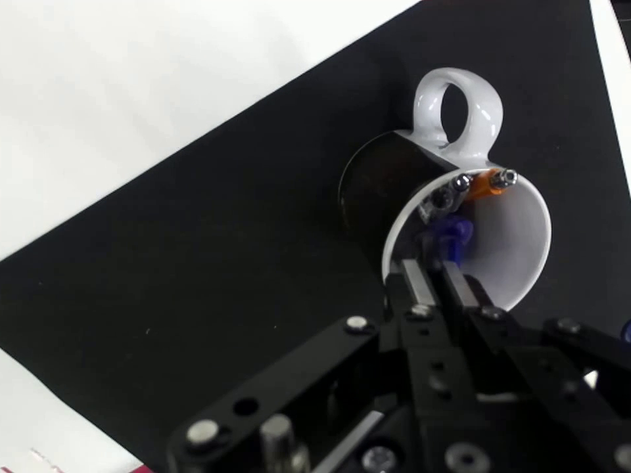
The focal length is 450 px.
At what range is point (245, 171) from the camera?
0.28m

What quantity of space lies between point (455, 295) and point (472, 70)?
7.83 inches

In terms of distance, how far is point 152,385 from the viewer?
1.080 ft

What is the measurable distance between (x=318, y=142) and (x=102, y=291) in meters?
0.17

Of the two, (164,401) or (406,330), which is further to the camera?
(164,401)

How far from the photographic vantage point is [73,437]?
336 millimetres

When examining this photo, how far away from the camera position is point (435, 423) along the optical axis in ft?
0.25

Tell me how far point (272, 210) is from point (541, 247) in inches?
6.33

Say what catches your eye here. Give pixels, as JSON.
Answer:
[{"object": "pens", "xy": [453, 229]}]

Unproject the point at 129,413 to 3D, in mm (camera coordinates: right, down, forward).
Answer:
(-134, 128, 335)

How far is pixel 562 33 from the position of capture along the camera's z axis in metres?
0.28

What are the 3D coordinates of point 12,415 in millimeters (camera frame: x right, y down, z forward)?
(-206, 122, 319)

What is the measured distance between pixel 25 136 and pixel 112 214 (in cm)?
5.9

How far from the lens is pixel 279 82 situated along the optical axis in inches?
10.35

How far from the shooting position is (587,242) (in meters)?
0.35

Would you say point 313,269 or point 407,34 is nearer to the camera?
point 407,34

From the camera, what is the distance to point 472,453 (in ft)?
0.23

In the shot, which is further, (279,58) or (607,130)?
(607,130)
